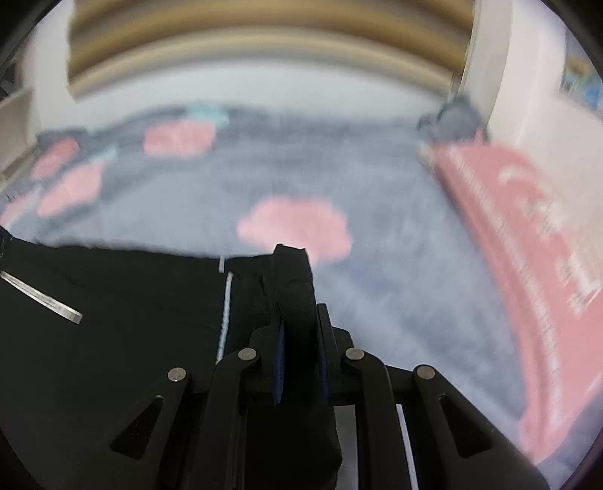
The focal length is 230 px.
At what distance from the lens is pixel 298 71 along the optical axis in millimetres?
513

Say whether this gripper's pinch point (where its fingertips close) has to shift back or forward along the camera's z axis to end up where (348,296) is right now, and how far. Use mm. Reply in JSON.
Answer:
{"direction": "forward", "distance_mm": 126}

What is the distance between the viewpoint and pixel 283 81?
21.20 inches

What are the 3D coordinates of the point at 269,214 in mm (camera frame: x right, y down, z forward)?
(-45, -53, 330)

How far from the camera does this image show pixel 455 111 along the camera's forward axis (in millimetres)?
476

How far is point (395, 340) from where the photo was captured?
0.222m

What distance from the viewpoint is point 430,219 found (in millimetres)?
364

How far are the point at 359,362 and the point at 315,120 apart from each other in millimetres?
608

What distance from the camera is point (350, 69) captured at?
507 mm

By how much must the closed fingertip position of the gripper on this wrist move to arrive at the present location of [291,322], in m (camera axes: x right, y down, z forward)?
(-0.005, -0.003, -0.022)

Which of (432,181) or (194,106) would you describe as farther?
(194,106)

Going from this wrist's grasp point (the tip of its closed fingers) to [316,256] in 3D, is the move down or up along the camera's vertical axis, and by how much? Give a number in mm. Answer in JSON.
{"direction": "up", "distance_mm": 29}

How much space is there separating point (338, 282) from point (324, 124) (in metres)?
0.449

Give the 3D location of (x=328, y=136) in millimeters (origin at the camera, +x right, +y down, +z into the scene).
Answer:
(68, -278, 514)

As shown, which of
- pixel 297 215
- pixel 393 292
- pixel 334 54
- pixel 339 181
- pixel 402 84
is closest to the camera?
pixel 393 292

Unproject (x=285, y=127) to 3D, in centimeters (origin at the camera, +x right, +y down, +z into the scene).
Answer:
(-3.6, -30.6, 51.9)

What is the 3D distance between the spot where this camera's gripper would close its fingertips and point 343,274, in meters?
0.155

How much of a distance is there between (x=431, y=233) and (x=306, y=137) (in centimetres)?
35.1

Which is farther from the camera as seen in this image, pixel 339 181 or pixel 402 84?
pixel 402 84

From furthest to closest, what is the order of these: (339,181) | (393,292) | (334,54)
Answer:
1. (334,54)
2. (339,181)
3. (393,292)

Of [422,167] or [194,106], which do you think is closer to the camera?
[422,167]

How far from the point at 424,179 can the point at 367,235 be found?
254 mm

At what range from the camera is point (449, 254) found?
314mm

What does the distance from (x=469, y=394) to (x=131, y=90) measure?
1.046 m

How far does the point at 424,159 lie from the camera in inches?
19.39

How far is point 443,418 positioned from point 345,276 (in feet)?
0.760

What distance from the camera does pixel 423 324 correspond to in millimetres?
237
